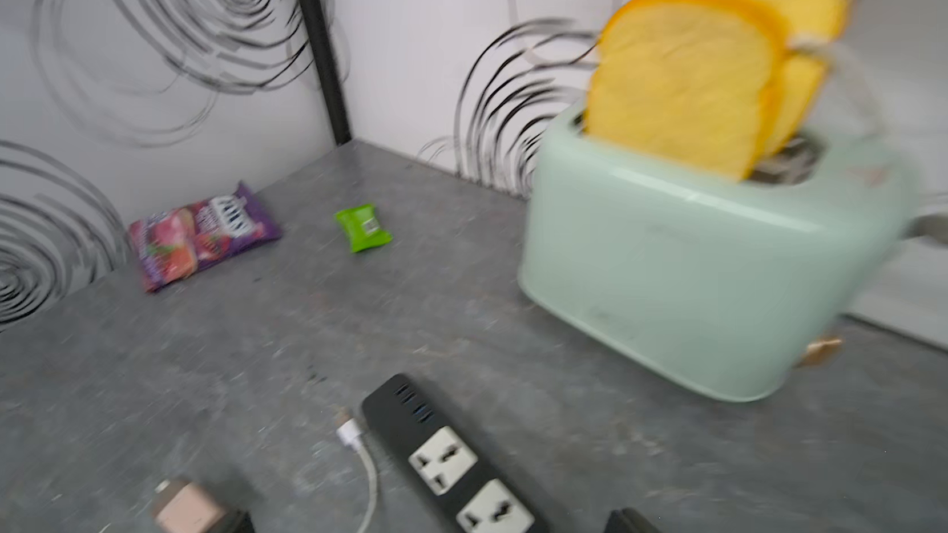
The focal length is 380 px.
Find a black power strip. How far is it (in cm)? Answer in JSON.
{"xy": [491, 517], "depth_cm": 24.3}
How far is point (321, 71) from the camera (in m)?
0.667
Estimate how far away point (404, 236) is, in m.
0.495
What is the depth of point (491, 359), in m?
0.358
